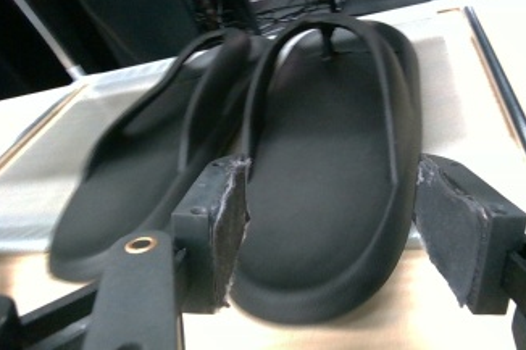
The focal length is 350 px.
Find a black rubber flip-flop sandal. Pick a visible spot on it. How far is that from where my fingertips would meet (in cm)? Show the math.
Where the fingertips would meet: at (327, 176), depth ≈ 11.2 cm
Black rubber flip-flop sandal: at (149, 155), depth ≈ 23.5 cm
Ahead = object depth − fingertip depth = 23.5 − 11.2 = 12.3 cm
Right of the fingertips ≈ -11.0 cm
Down from the fingertips ≈ -0.7 cm
Total distance = √(ahead² + right² + down²) = √(12.3² + (-11.0)² + (-0.7)²) = 16.5 cm
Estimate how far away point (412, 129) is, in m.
0.18
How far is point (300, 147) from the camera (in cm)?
20.1
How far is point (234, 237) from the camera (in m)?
0.09
